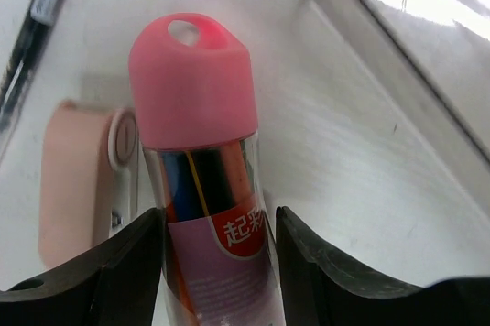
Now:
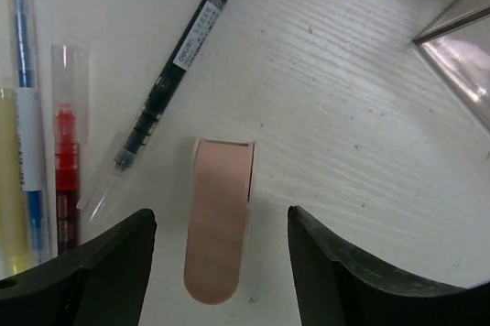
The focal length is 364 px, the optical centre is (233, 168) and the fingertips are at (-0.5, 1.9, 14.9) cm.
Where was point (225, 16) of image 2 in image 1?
out of view
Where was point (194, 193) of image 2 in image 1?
[44, 165]
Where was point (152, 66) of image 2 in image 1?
[18, 15]
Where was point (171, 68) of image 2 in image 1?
[31, 22]
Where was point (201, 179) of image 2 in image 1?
[50, 150]
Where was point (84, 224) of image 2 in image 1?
out of view
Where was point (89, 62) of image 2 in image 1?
out of view
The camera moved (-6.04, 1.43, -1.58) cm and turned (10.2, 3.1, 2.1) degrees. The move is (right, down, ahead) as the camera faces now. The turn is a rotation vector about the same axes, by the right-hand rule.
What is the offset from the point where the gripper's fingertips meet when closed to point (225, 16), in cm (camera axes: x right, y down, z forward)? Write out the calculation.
Same point in image 1: out of view, so can't triangulate
Depth by eye ≈ 16.0 cm
Right of the camera = (x − centre x) × depth / focal length = (225 − 233) × 16.0 / 364 = -0.4 cm
Down from the camera = (y − centre y) × depth / focal length = (16 − 168) × 16.0 / 364 = -6.7 cm
Offset = (right, down, depth) − fingertips = (-0.4, -6.7, 16.0) − (-0.5, 1.9, 14.9) = (0.1, -8.6, 1.1) cm
Is that point where the fingertips would close? no
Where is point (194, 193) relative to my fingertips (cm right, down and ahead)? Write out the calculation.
Same point in image 1: (44, 165)
Lens distortion: small
With the camera's turn undone = (44, 165) rotated by (-10.2, -3.1, -2.1) degrees = (16, 239)
Disparity in x = 16 − 194 = -178 px
Pixels from centre = 16 − 233 = -217 px
Depth = (focal length × move right − pixels from centre × move ahead) / disparity = (364 × (-6.04) − (-217) × (-1.58)) / (-178) = (-2198.56 − 342.86) / (-178) = -2541.42 / (-178) = 14.3 cm
Right of the camera = (x − centre x) × depth / focal length = (194 − 233) × 14.3 / 364 = -1.5 cm
Down from the camera = (y − centre y) × depth / focal length = (193 − 168) × 14.3 / 364 = 1.0 cm
Offset = (right, down, depth) − fingertips = (-1.5, 1.0, 14.3) − (-0.5, 1.9, 14.9) = (-1.0, -0.9, -0.6) cm
Is that point where the fingertips would close? maybe
